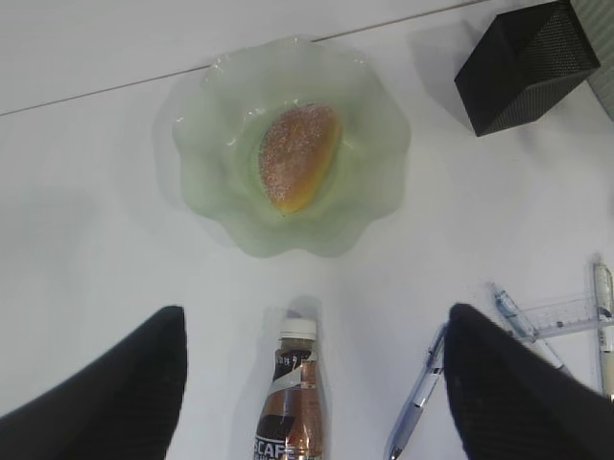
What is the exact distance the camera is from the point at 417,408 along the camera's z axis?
1.403ft

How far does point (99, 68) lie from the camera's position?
0.502 meters

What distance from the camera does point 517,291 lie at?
0.467 metres

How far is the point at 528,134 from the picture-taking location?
510 mm

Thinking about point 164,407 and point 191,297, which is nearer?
point 164,407

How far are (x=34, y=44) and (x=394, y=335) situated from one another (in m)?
0.479

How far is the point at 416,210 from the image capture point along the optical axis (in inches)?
19.02

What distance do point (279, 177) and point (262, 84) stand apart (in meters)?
0.110

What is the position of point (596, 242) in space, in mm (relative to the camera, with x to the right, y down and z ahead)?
(293, 29, 484)

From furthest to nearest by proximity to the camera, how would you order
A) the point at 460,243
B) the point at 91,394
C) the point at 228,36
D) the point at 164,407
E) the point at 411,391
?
the point at 228,36, the point at 460,243, the point at 411,391, the point at 164,407, the point at 91,394

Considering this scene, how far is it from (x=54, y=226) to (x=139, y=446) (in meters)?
0.428

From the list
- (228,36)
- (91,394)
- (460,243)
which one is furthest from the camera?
(228,36)

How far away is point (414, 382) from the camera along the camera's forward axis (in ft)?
1.448

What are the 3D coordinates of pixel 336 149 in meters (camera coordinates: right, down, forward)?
(0.028, -0.064, 0.471)

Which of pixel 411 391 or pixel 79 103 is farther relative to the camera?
pixel 79 103

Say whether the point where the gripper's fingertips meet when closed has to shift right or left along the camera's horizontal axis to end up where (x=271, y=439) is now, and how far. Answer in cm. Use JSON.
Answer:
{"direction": "left", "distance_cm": 3.1}

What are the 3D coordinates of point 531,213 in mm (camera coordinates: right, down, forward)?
(229, -1, 489)

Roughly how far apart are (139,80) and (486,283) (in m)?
0.412

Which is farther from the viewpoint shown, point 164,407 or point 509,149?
point 509,149

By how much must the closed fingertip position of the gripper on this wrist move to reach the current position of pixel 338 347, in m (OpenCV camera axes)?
(0.026, 0.094, 0.325)

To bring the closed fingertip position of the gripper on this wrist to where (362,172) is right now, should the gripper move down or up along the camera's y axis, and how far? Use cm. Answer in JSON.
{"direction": "up", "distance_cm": 7.5}

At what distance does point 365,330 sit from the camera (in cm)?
45.1

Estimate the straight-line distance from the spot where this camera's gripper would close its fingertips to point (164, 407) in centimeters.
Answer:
3.9

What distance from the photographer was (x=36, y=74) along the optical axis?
0.497m

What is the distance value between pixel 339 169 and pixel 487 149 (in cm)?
16.1

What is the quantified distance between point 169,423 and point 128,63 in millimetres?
476

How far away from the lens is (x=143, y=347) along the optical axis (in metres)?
0.094
